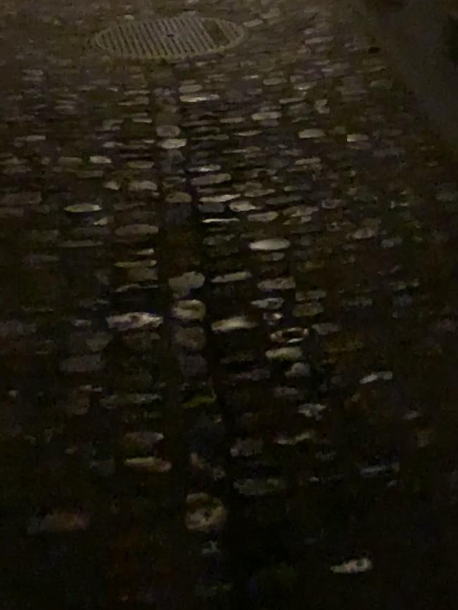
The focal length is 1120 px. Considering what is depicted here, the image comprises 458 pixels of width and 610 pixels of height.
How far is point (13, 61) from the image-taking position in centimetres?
460

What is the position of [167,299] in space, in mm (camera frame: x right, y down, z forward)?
(-149, -13, 2732)

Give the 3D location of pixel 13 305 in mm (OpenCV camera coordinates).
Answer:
(-514, 0, 2719)

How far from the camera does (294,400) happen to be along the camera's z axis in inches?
90.9

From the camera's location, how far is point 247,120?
3856 millimetres

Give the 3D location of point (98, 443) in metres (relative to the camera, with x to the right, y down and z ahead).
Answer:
(-0.25, 0.27, 2.22)

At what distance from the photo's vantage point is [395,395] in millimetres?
2284

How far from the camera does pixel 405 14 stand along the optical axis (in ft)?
12.6

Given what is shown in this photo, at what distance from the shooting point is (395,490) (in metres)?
2.02

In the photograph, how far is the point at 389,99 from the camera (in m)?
3.94

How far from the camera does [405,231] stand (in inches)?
116

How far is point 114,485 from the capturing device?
6.89 feet
